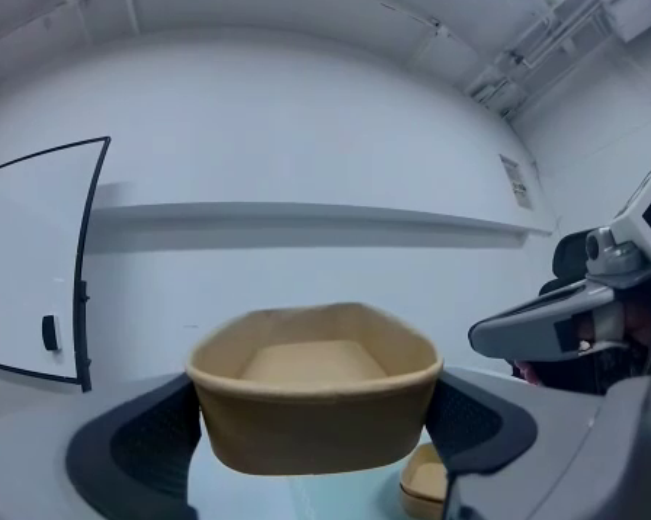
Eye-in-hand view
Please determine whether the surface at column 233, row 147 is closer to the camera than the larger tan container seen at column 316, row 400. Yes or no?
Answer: no
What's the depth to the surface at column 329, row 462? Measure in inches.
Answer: Depth: 2.4 inches.
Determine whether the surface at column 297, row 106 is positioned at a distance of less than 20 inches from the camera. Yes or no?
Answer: no
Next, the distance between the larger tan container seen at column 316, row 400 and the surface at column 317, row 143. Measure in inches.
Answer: Estimated: 47.2 inches.
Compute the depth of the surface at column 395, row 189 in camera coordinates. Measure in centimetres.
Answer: Its depth is about 114.2 centimetres.
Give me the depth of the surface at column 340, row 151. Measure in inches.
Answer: It's 43.0 inches away.
